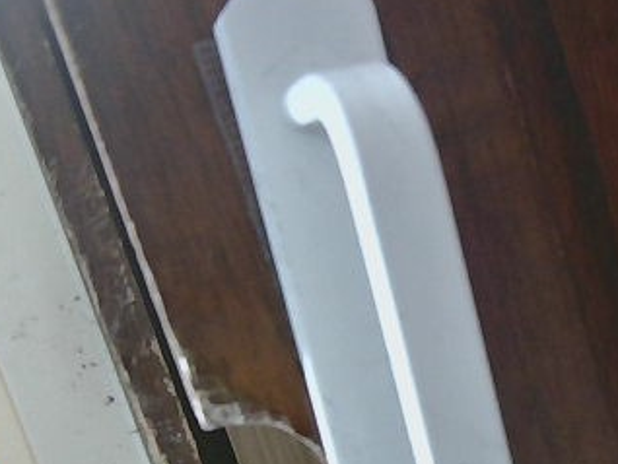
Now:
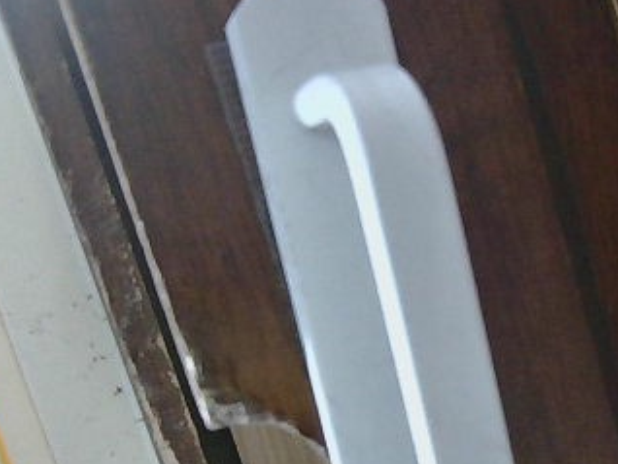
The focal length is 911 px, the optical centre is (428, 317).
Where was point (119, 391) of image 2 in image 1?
[111, 401]
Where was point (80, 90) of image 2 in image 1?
[63, 72]
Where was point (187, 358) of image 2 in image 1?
[181, 360]
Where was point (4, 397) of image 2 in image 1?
out of view
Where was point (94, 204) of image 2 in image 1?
[80, 197]
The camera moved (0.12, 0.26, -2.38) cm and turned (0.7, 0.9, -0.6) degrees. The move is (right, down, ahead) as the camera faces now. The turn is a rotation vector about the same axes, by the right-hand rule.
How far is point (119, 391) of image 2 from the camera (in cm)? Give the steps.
Same point in image 1: (111, 401)
Lens distortion: small
With the camera's turn undone = (111, 401) rotated by (-0.7, -0.9, 0.6) degrees = (94, 409)
Disparity in x = 94 - 119 = -25 px
Pixels from centre = 94 - 428 = -334 px
Depth = (focal length · move right - pixels from centre · move ahead) / disparity = (911 · 0.12 - (-334) · (-2.38)) / (-25) = (109.32 - 794.92) / (-25) = -685.6 / (-25) = 27.4 cm
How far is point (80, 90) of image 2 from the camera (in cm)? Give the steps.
Same point in image 1: (63, 72)
Lens distortion: small
With the camera's turn undone = (63, 72) rotated by (-0.7, -0.9, 0.6) degrees = (50, 78)
Disparity in x = 50 - 80 = -30 px
Pixels from centre = 50 - 428 = -378 px
Depth = (focal length · move right - pixels from centre · move ahead) / disparity = (911 · 0.12 - (-378) · (-2.38)) / (-30) = (109.32 - 899.64) / (-30) = -790.32 / (-30) = 26.3 cm
